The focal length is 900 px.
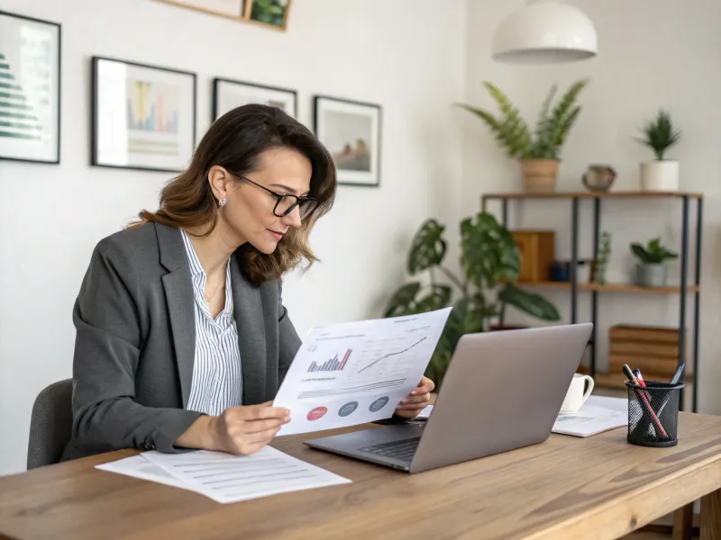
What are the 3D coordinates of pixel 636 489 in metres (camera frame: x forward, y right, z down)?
(1.31, 0.40, 0.32)

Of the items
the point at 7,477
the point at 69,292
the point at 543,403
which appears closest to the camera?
the point at 7,477

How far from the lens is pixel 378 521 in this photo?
44.3 inches

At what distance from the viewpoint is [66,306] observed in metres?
3.21

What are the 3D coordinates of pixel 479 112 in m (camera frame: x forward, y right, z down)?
(4.60, 0.60, -0.80)

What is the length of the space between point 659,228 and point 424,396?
121 inches

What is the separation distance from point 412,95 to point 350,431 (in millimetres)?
3284

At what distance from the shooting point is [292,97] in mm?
3994

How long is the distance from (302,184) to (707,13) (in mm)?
3129

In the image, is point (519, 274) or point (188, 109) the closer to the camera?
point (188, 109)

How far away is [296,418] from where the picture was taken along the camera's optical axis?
1.46 m

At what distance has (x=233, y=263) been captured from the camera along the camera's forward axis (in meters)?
2.01

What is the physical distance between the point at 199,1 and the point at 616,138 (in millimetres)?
2199

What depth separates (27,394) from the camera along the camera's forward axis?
3.13 metres

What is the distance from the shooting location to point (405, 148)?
15.3 ft

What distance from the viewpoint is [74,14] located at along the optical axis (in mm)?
3160

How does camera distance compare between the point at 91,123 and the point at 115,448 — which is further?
the point at 91,123

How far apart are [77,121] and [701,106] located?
2.87 meters

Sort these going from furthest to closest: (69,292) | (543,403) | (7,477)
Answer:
(69,292) > (543,403) > (7,477)

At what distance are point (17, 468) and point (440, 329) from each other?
216 cm

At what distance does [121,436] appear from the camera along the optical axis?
1.49 metres

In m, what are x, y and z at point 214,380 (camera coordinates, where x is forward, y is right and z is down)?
(1.91, -0.31, 0.23)

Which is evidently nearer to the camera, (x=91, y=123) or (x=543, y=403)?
(x=543, y=403)
